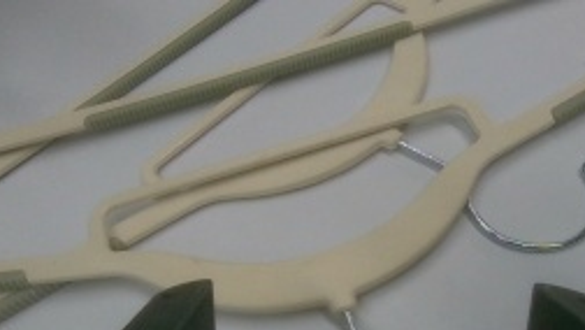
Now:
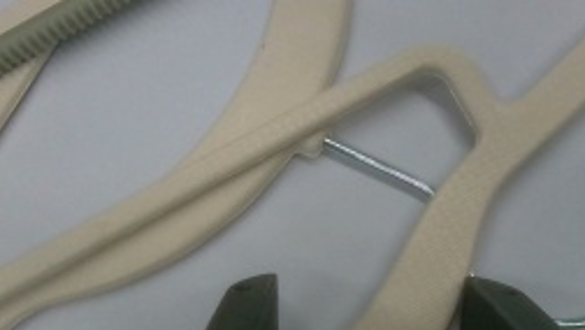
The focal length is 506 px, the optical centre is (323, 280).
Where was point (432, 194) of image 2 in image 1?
[457, 172]
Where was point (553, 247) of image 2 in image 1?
[527, 208]
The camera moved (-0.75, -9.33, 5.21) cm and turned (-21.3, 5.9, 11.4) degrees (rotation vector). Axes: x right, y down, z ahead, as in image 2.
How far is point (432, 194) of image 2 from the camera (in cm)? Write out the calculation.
Same point in image 1: (457, 172)
Lens distortion: small
Without the rotation = (457, 172) rotated by (21.3, -5.9, -11.4) degrees = (373, -72)
Shift in y = -72 - 194 = -266 px
Pixels from centre = -72 - 280 = -352 px
Depth = (focal length * move down - pixels from centre * move ahead) / shift = (506 * (-9.33) - (-352) * 5.21) / (-266) = (-4720.98 - (-1833.92)) / (-266) = -2887.06 / (-266) = 10.9 cm
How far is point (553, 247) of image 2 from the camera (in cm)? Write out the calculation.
Same point in image 1: (527, 208)
Lens distortion: small
Without the rotation = (527, 208) rotated by (21.3, -5.9, -11.4) degrees = (454, -38)
Shift in y = -38 - 247 = -285 px
Pixels from centre = -38 - 280 = -318 px
Depth = (focal length * move down - pixels from centre * move ahead) / shift = (506 * (-9.33) - (-318) * 5.21) / (-285) = (-4720.98 - (-1656.78)) / (-285) = -3064.2 / (-285) = 10.8 cm
